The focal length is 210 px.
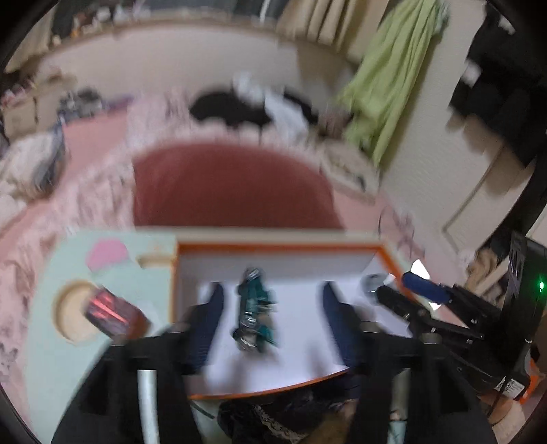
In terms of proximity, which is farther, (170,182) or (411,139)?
(411,139)

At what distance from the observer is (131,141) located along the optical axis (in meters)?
0.507

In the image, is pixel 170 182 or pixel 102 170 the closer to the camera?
pixel 170 182

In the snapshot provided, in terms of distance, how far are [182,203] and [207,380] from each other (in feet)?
0.687

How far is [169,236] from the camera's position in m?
0.245

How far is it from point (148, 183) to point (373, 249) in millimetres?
327

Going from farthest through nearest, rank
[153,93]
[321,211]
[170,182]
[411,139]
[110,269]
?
[153,93]
[411,139]
[321,211]
[170,182]
[110,269]

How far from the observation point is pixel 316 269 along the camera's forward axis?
23.8 cm

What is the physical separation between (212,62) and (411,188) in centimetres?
121.9

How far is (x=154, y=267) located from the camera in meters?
0.207

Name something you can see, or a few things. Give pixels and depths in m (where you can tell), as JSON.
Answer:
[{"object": "red cushion", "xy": [232, 184], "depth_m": 0.278}, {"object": "dark red pouch", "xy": [113, 313], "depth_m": 0.132}, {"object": "green toy car", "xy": [255, 307]}, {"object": "orange box", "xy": [388, 254], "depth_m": 0.238}, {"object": "pale green table", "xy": [51, 307]}]

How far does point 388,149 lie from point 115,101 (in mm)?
1524

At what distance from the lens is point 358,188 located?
30.99 inches

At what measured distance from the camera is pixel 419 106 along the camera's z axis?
659mm

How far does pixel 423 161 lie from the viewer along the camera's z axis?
27.87 inches

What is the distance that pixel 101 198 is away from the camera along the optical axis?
1.156 ft

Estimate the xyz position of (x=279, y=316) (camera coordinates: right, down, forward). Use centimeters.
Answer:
(0.6, 8.9, 20.8)

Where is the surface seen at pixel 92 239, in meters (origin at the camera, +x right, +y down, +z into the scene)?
(-0.238, 0.010, 0.199)
